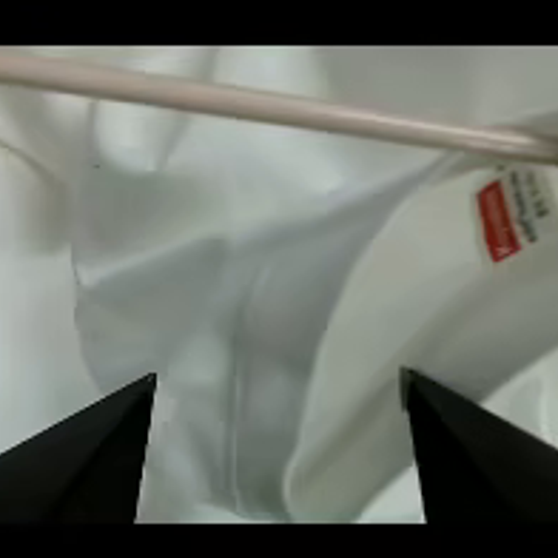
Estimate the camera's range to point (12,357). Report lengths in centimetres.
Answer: 29.8 centimetres.
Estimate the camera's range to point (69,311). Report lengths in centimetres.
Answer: 30.7 centimetres.
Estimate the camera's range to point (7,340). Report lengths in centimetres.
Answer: 29.6 centimetres.
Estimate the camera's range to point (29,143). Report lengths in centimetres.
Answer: 29.2 centimetres.
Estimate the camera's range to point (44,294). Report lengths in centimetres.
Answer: 30.3 centimetres.
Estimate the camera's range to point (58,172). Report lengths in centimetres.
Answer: 29.5 centimetres.
